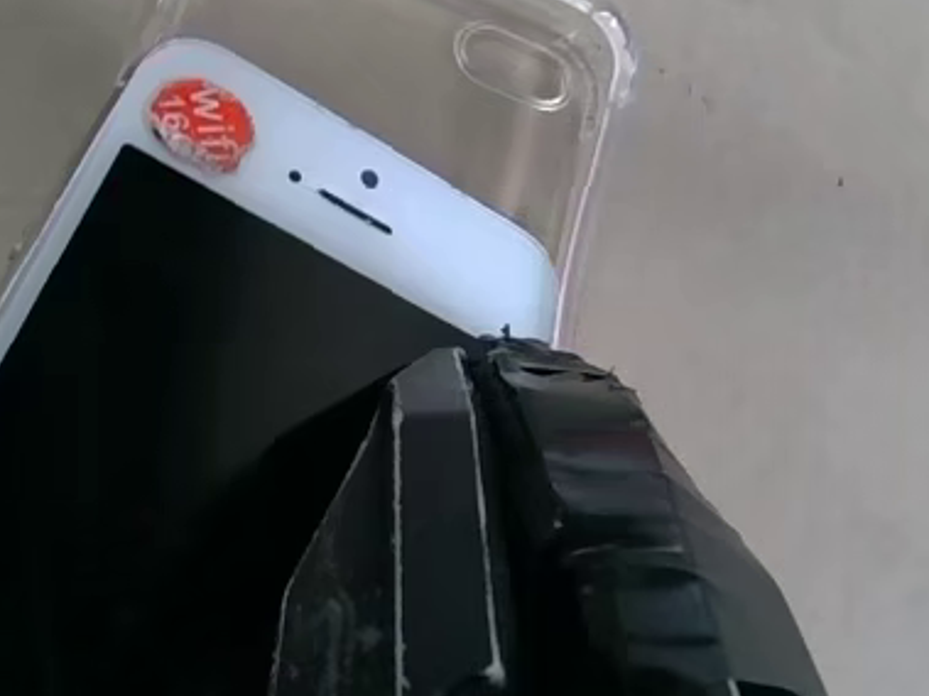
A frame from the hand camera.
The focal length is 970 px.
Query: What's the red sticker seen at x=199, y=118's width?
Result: 0.5 inches.
